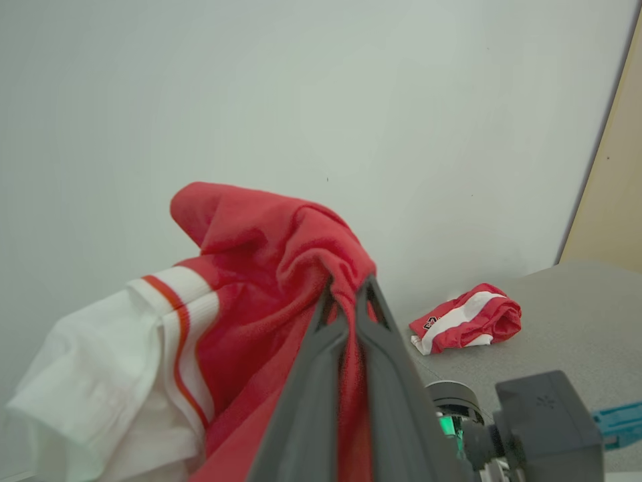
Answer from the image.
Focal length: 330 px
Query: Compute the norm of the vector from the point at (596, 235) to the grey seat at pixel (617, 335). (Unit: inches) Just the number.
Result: 36.9
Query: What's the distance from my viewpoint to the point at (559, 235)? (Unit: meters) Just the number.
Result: 1.508
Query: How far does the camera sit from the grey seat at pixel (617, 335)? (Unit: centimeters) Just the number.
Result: 57.9
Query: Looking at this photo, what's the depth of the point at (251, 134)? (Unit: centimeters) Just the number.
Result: 61.9
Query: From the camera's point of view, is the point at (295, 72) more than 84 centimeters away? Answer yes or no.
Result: No.
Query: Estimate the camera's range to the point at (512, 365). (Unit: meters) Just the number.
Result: 0.525
